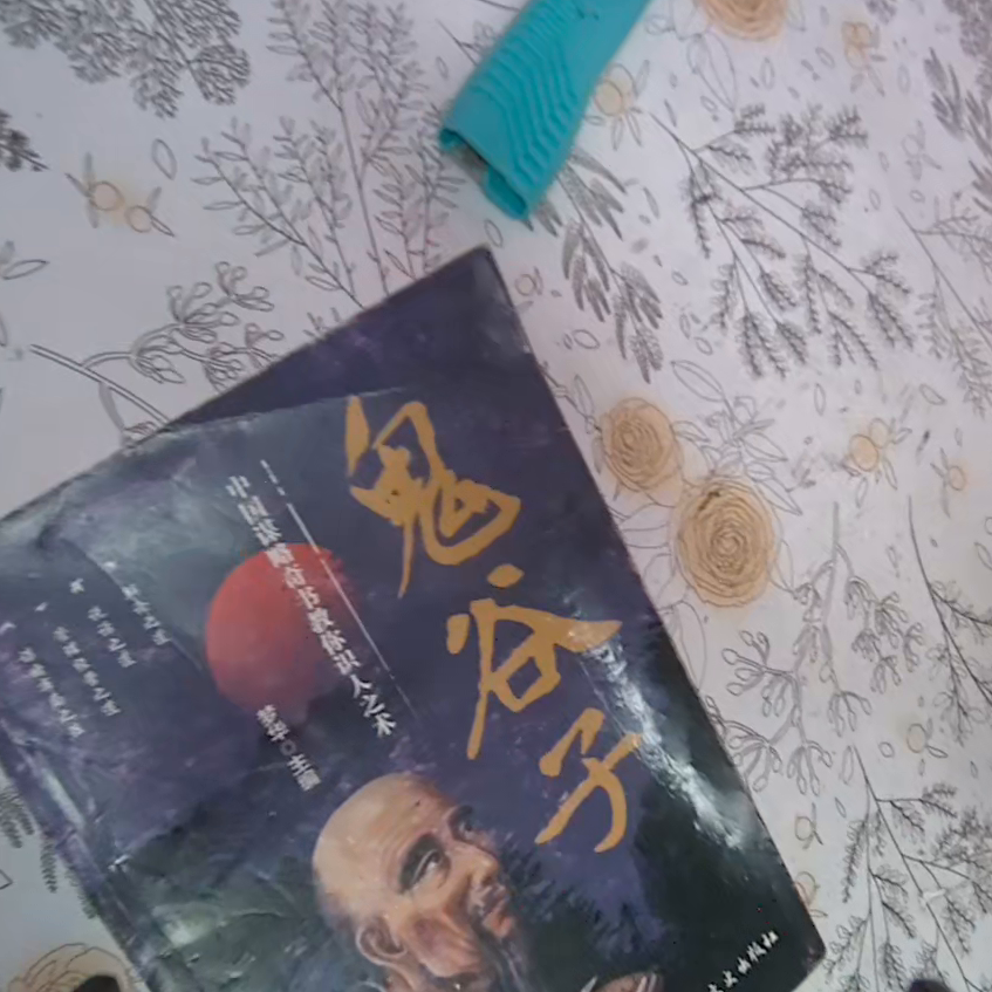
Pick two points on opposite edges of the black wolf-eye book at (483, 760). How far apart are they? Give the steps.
Actual size ≈ 14.3 cm
Edge pixels: (134, 961), (673, 651)
Apparent size = √((673 − 134)² + (961 − 651)²) = 622 px
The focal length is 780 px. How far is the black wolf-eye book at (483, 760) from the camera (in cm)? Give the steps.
Distance from the camera = focal length × actual size / apparent size = 780 × 14.3 / 622 = 17.9 cm
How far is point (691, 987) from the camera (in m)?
0.214
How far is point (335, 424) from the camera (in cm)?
18.4
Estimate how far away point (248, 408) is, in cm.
17.8
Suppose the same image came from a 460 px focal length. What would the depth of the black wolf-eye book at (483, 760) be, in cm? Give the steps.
Distance from the camera = focal length × actual size / apparent size = 460 × 14.3 / 622 = 10.6 cm
